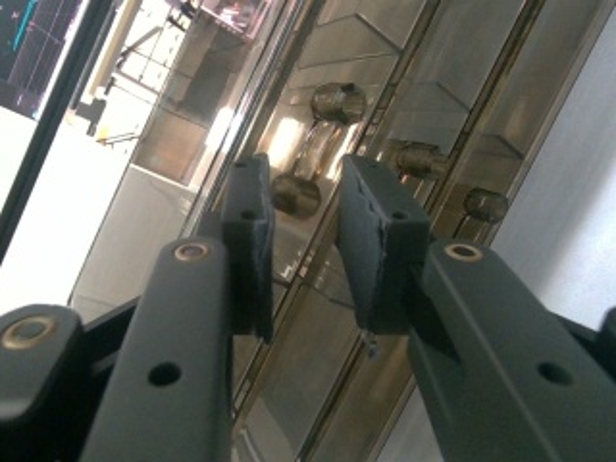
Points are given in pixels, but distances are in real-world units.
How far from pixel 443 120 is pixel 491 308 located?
0.081 m

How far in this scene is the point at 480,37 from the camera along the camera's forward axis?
12.8 cm

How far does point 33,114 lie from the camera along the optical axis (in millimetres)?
959

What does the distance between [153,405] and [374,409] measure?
0.397 feet

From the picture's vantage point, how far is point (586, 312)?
0.418ft

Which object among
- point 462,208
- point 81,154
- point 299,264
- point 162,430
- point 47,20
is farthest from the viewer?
point 81,154

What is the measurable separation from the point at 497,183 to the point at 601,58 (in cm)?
5.5

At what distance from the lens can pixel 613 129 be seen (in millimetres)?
139

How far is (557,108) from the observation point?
153 mm

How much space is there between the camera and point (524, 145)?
150mm

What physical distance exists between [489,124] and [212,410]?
5.03 inches

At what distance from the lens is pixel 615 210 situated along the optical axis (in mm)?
131

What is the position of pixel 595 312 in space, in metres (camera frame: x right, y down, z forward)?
(0.082, 0.024, 0.126)

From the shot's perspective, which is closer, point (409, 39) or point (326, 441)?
point (409, 39)

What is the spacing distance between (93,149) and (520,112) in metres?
1.195

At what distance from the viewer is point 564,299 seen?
0.437 ft

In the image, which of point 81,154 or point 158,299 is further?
point 81,154

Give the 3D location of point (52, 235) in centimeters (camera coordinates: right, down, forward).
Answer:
(-70.9, 1.3, 110.7)

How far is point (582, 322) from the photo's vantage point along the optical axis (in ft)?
0.418

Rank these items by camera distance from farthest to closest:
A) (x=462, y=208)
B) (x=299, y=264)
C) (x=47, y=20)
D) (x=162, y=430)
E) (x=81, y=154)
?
(x=81, y=154) → (x=47, y=20) → (x=462, y=208) → (x=299, y=264) → (x=162, y=430)

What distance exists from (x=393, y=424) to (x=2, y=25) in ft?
3.743

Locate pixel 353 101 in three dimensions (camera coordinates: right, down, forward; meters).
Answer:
(0.011, -0.031, 0.101)
